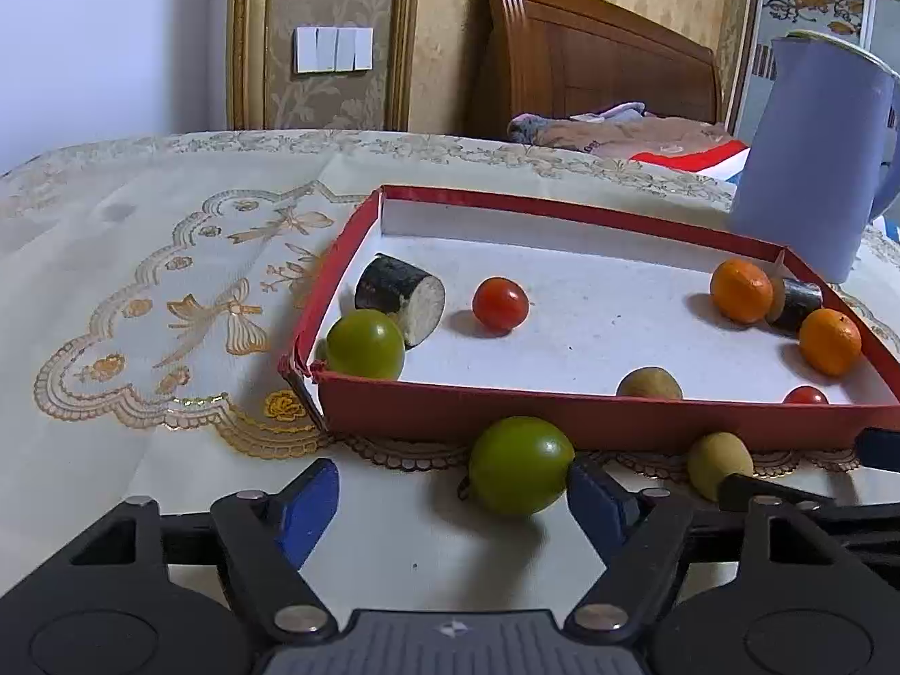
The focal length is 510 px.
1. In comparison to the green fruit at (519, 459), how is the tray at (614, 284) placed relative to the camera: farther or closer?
farther
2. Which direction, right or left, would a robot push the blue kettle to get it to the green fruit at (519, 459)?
left
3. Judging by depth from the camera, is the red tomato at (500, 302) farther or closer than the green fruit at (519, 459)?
farther
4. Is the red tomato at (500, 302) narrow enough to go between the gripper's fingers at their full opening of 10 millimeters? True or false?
false
